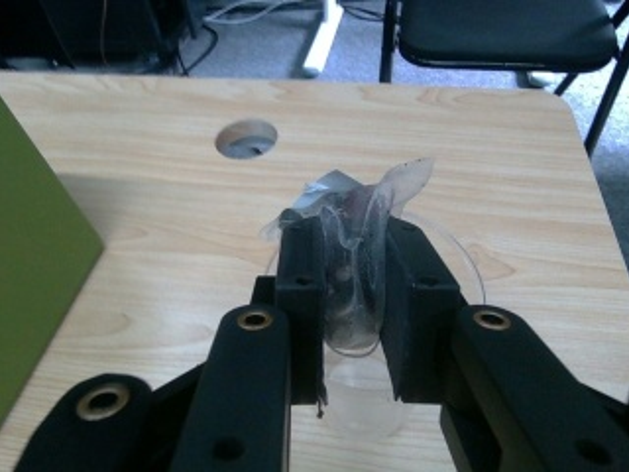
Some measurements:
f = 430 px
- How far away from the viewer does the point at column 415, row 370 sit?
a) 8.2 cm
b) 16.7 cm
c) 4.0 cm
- a
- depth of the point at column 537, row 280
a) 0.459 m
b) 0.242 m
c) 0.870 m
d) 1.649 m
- b
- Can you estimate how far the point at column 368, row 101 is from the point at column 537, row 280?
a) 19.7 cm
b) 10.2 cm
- a
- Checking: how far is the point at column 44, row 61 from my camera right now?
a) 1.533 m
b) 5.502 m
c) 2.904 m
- a
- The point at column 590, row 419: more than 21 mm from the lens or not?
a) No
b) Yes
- b
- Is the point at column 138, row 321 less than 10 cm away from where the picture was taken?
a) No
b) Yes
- a
